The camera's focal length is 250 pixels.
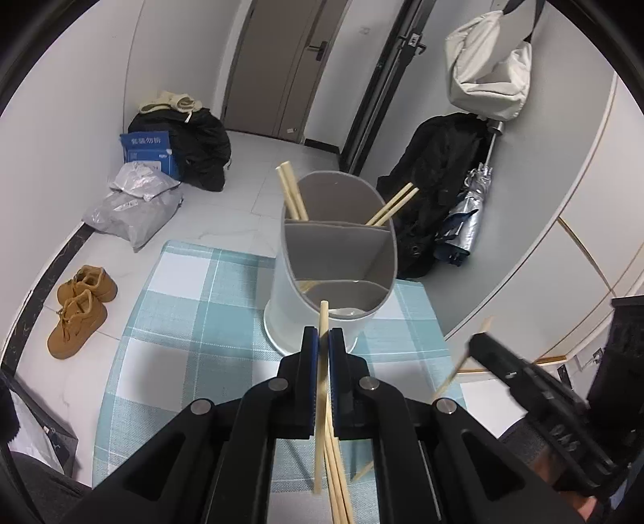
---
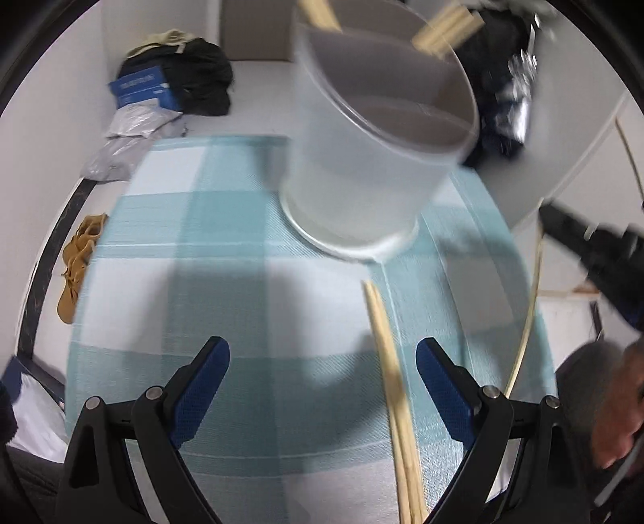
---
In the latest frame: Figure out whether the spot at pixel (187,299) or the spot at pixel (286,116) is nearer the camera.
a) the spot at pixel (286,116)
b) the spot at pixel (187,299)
b
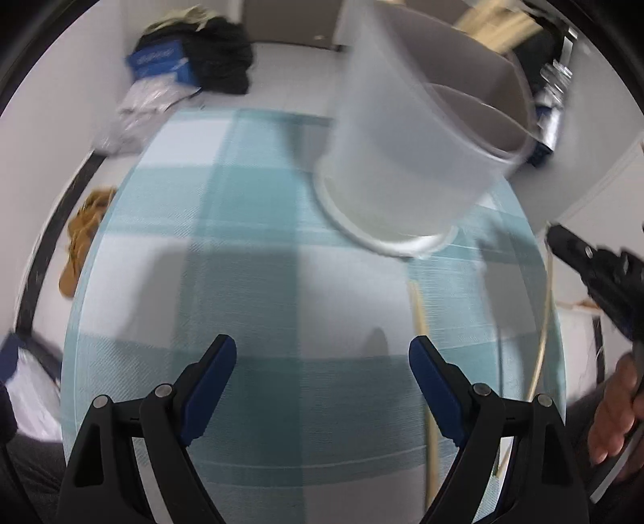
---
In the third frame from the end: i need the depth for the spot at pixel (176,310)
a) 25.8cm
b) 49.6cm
a
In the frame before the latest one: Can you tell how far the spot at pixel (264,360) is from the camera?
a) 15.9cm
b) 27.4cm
a
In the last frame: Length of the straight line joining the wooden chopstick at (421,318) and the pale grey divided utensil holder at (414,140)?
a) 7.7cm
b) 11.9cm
b
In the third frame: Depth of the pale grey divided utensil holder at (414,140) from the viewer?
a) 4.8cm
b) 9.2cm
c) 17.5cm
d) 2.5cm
b
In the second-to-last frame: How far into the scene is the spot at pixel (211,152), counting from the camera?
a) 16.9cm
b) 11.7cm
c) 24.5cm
c
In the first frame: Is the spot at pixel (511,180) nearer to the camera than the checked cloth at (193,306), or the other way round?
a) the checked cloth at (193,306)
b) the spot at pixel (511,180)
a
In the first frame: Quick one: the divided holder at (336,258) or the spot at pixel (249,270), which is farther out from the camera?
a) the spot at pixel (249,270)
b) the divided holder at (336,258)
a
